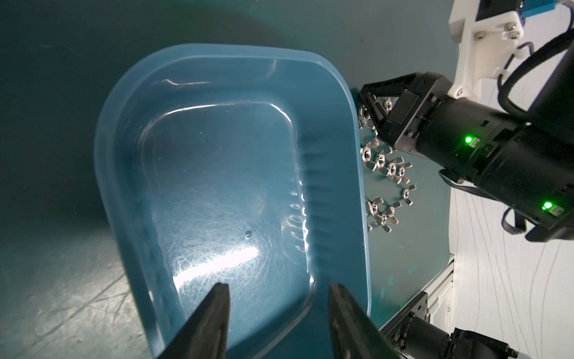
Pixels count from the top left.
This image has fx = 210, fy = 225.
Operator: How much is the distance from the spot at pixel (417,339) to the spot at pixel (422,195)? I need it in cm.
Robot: That's roughly 24.0 centimetres.
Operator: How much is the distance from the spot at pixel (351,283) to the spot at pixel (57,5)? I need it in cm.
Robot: That's roughly 27.1 centimetres.
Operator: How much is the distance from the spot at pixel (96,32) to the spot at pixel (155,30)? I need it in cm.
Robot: That's roughly 3.1 centimetres.
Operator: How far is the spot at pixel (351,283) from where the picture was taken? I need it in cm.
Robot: 20.4 centimetres from the camera.
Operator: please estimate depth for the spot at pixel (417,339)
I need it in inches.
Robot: That's 15.0 inches.
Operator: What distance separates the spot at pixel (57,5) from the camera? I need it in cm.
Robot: About 10.6 centimetres.
